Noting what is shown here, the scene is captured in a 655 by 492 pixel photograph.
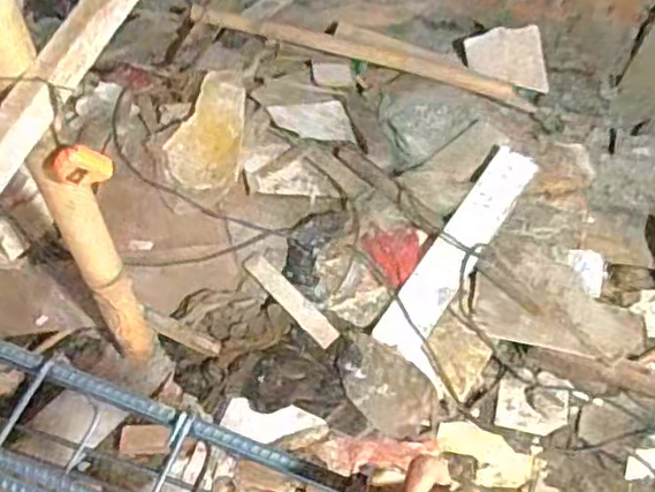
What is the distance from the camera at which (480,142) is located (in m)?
1.74

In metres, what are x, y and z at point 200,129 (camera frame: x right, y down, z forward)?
(-0.291, -0.262, 1.625)

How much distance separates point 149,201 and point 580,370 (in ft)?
3.25

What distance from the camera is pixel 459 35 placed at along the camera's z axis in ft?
6.56

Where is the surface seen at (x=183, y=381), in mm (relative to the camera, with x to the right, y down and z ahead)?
(-308, 291, 1476)

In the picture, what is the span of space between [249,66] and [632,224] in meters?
1.02

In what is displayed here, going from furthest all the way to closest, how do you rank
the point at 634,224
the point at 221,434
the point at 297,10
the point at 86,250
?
1. the point at 297,10
2. the point at 634,224
3. the point at 86,250
4. the point at 221,434

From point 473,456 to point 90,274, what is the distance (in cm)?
82.5

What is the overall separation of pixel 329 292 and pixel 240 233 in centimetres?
23.9

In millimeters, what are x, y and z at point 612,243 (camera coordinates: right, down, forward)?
(679, -1, 1729)

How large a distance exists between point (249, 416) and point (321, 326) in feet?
0.78

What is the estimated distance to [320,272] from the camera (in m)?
1.52

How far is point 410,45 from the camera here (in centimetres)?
199.3

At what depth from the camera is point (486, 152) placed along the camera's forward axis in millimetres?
1717

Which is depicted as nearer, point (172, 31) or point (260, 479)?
point (260, 479)

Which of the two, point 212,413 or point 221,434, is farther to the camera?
point 212,413

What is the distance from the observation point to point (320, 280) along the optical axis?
4.967ft

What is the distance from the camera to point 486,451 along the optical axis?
141.5 cm

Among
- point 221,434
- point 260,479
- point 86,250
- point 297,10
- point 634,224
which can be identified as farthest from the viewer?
point 297,10

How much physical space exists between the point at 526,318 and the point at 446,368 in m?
0.22

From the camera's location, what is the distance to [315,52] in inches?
76.61

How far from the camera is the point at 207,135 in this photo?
5.308 feet

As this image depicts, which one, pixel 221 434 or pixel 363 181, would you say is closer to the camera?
pixel 221 434
